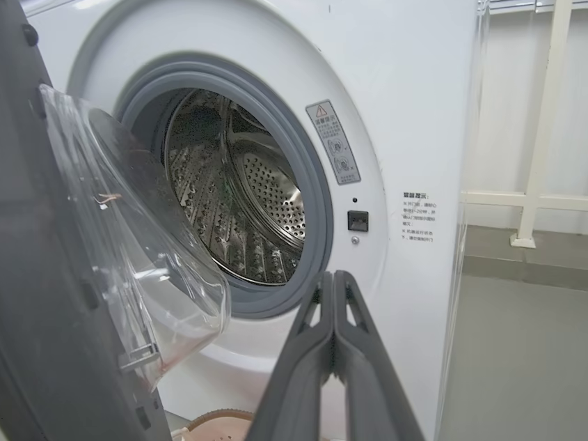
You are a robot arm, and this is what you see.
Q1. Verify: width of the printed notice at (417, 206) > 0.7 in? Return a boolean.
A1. true

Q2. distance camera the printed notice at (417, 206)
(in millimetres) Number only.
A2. 301

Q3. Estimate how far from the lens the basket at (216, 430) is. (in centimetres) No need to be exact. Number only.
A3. 52

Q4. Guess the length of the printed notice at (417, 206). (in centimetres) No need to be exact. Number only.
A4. 5

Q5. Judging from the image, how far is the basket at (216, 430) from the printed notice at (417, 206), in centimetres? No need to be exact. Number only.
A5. 46

